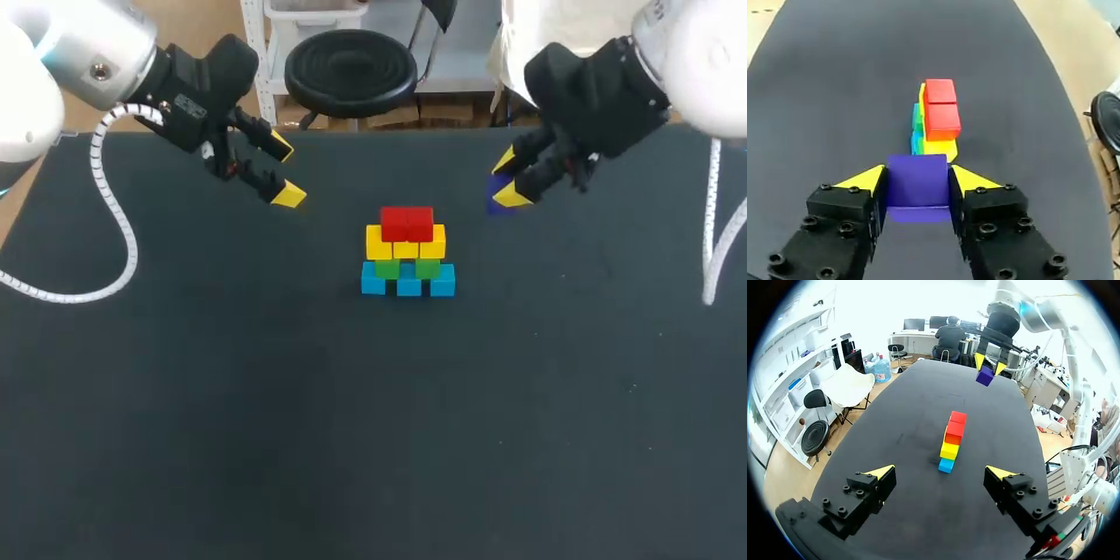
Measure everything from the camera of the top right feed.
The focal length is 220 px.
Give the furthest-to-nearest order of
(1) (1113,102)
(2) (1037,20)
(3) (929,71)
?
(2) (1037,20) → (1) (1113,102) → (3) (929,71)

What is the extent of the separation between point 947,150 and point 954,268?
16.7 centimetres

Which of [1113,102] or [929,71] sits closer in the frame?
[929,71]

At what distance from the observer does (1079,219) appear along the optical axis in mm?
312

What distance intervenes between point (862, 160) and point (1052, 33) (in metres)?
2.244

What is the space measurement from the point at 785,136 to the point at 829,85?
116 mm

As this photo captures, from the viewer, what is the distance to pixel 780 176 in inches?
10.55

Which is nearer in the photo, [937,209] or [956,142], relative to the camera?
[937,209]

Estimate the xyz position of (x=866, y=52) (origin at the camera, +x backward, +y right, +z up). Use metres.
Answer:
(-0.385, -0.127, 0.162)

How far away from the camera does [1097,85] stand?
5.300 feet

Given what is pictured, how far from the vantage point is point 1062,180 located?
0.339 metres

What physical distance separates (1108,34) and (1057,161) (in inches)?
125.87

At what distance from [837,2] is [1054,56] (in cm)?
183.7

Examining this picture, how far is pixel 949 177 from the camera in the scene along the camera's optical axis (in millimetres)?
103

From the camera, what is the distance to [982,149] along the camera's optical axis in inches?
13.49

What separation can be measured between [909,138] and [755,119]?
264mm

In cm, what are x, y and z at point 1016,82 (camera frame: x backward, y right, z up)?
(-41.2, 16.4, 10.7)

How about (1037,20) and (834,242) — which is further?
(1037,20)

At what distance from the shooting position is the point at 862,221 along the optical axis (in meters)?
0.071

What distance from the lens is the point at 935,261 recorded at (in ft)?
0.869

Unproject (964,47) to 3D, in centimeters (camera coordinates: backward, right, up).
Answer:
(-43.0, 6.5, 18.7)

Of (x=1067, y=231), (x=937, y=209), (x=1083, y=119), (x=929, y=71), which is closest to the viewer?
(x=937, y=209)

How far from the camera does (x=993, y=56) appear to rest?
1.423 feet
